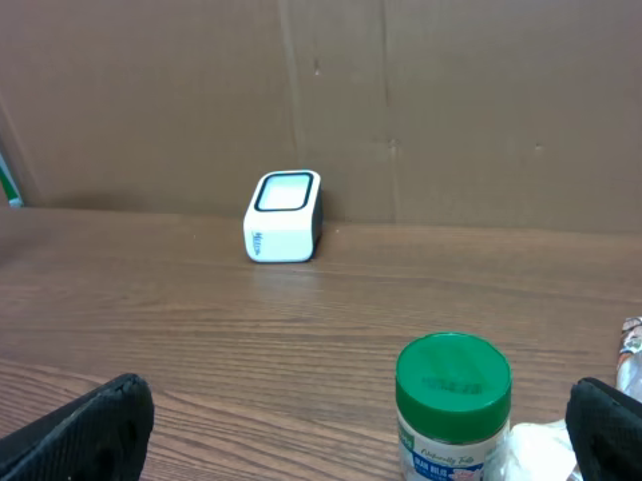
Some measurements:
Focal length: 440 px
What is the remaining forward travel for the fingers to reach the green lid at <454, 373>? approx. 11.7 centimeters
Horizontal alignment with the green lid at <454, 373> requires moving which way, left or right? right
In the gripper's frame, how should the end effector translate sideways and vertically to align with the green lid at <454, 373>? 5.0 centimeters to the right, 9.8 centimeters down
